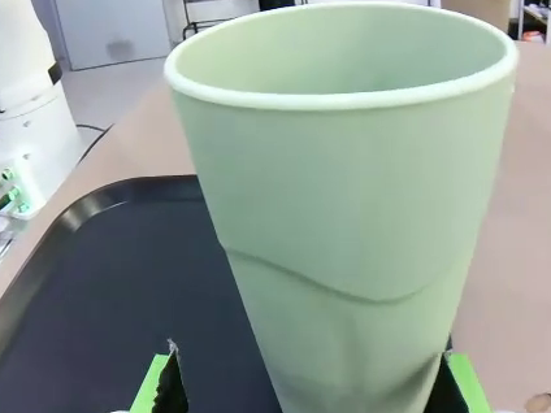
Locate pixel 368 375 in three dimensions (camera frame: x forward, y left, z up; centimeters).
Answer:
(12.9, -2.7, -5.0)

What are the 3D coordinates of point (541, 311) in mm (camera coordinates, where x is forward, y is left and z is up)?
(225, -146, -56)

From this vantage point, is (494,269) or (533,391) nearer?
(533,391)

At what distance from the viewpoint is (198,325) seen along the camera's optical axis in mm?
246

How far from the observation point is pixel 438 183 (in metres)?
0.088

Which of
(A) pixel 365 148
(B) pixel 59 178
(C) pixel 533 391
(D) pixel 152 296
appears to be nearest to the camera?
(A) pixel 365 148

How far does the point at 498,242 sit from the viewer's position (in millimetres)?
274

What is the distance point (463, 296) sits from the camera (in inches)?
9.53

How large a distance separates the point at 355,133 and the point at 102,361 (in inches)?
8.19

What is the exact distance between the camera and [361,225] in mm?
91

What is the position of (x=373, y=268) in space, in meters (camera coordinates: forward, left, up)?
(0.099, -0.021, -0.013)

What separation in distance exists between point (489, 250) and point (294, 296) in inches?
7.99

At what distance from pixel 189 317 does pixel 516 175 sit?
0.864ft

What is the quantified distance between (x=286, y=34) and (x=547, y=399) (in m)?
0.194

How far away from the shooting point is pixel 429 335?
0.125 m

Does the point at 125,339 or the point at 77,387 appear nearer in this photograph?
the point at 77,387

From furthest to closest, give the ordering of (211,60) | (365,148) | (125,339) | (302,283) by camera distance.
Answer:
(125,339)
(211,60)
(302,283)
(365,148)

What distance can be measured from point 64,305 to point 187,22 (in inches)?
158.93

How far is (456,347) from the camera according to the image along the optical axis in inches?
8.49

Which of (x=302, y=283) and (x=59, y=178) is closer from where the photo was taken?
(x=302, y=283)

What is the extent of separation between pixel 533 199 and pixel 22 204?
0.616 m

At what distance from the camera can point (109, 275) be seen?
0.287m

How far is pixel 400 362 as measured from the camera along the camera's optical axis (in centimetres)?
12.7
